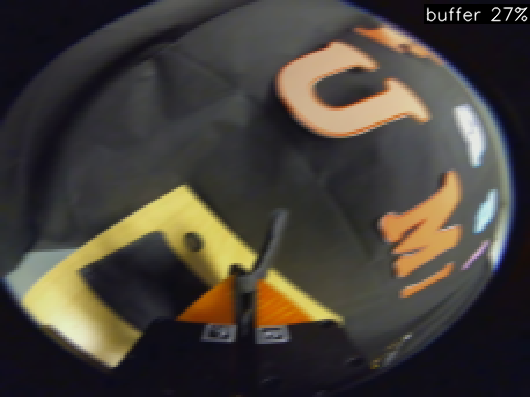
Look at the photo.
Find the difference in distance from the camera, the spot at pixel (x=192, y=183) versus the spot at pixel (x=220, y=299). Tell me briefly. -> Looks like 44 cm.
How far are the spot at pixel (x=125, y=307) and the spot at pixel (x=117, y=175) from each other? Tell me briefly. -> Around 51 cm.
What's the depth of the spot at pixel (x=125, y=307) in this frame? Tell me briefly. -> It's roughly 18 cm from the lens.
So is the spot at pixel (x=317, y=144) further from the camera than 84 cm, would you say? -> no
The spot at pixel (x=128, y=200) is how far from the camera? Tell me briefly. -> I'd say 52 cm.
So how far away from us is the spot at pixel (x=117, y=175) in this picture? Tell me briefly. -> It's 46 cm away.
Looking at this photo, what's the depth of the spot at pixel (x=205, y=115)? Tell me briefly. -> The depth is 40 cm.
